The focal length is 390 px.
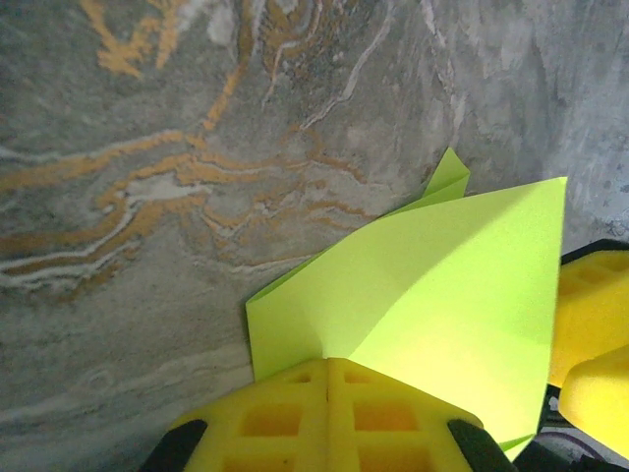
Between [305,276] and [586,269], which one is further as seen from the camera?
[586,269]

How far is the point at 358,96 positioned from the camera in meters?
0.07

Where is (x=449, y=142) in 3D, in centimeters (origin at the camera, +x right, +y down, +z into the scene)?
(3.6, -2.6, 10.6)

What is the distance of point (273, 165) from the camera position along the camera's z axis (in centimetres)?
6.2

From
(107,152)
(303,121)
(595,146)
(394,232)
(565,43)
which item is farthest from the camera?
(595,146)

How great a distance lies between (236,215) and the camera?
2.36 inches

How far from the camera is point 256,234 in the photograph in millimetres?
64

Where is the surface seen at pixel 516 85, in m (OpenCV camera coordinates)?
(0.067, -0.051, 0.130)

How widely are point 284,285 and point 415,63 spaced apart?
0.05m

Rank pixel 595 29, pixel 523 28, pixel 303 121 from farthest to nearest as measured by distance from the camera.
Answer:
1. pixel 595 29
2. pixel 523 28
3. pixel 303 121

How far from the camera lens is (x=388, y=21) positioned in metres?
0.07

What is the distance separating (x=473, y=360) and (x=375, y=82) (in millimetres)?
88

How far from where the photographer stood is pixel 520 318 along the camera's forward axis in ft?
0.38

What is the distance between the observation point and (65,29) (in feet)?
0.12

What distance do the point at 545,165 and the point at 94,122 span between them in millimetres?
211

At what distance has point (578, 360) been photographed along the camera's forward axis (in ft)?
0.41

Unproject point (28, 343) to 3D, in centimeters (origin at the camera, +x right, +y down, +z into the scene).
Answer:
(-3.3, 1.2, 4.4)

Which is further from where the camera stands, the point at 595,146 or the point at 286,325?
the point at 595,146

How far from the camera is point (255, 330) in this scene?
7.1 cm

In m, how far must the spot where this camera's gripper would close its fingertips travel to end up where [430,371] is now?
0.04

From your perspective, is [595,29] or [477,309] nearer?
[477,309]

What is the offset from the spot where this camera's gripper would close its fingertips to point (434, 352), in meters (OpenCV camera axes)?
(0.032, -0.001, 0.019)

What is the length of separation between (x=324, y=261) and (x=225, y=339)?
0.083ft

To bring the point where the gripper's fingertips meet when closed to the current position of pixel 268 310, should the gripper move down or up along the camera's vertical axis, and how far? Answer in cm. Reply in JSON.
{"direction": "up", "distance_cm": 2.1}

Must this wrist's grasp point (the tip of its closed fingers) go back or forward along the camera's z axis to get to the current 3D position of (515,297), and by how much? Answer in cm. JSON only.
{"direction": "forward", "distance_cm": 2.1}

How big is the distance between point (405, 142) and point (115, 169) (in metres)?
0.06

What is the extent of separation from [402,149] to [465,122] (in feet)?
0.11
